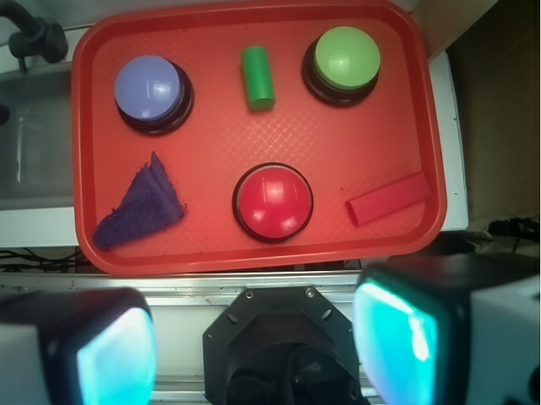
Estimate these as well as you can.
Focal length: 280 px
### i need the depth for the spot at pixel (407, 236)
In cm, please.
30.0 cm from the camera.

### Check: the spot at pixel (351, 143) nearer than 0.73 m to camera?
yes

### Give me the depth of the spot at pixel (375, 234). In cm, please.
Somewhere near 30.1 cm.

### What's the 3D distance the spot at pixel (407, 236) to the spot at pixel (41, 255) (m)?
About 0.416 m.

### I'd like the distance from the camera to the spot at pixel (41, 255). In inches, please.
Estimated at 12.2 in.

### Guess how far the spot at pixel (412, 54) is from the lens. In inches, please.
About 12.2 in.

